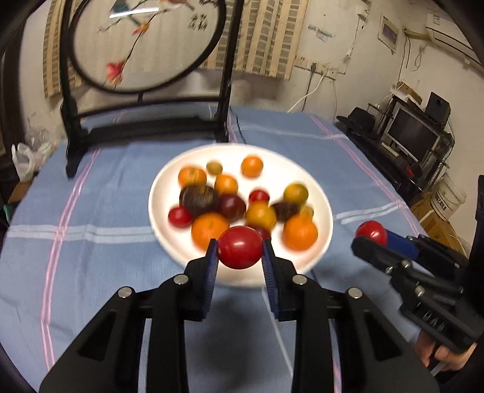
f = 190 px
Prompt: The red tomato at column 239, row 250: how wide? Round it. Reply in plain English.
Response: The red tomato at column 239, row 250 is approximately 3 cm in width.

Prompt: How far does the red tomato at column 239, row 250 lie from the point of view of this shot? Round it. Reply in plain English.
Response: The red tomato at column 239, row 250 appears at a camera distance of 10 cm.

Prompt: If I drew a straight line from the blue cloth at column 81, row 239 to the white plate at column 279, row 172, how long would it be? Round it. Reply in plain English.
Response: The direct distance between the blue cloth at column 81, row 239 and the white plate at column 279, row 172 works out to 34 cm.

